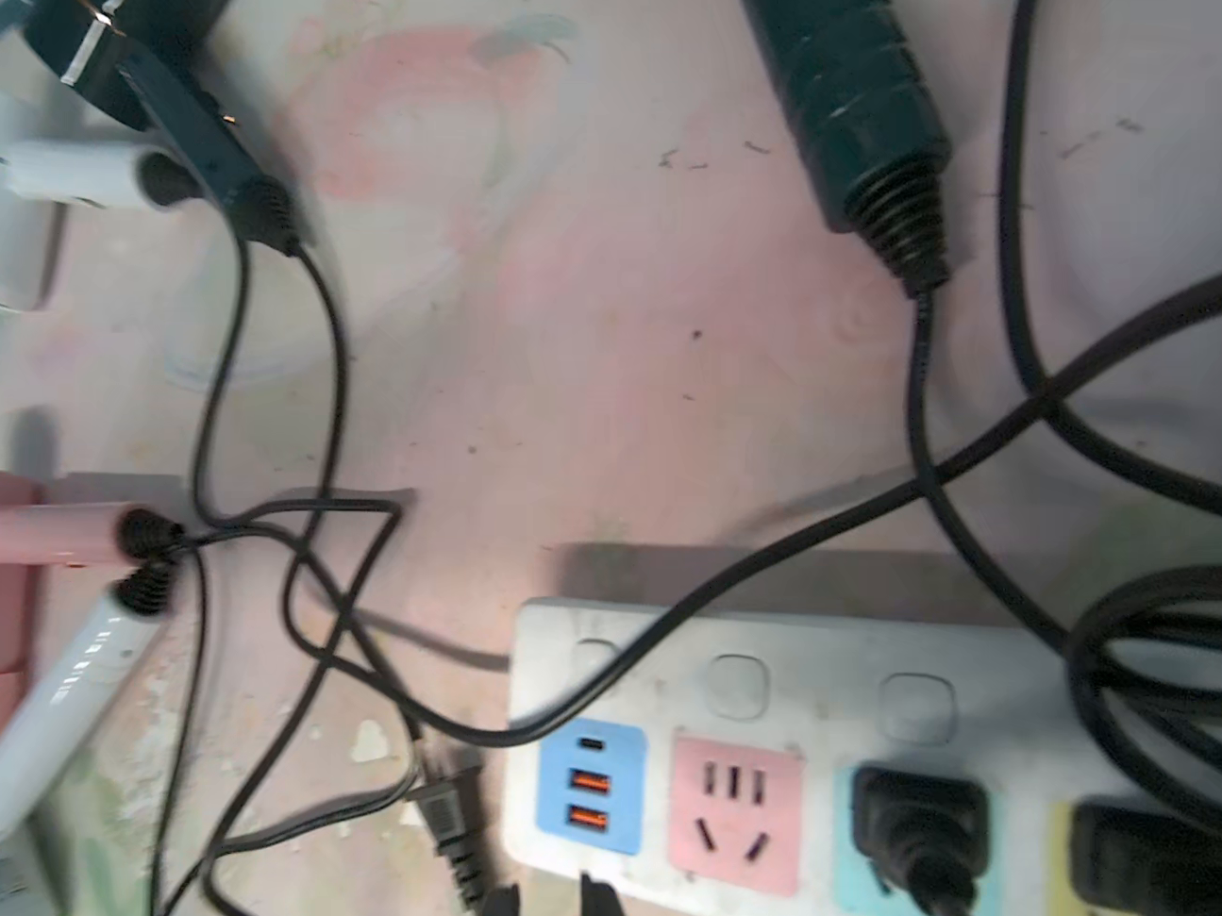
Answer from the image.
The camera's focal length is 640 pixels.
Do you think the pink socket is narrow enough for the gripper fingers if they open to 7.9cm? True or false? True
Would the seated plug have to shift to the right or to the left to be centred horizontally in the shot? left
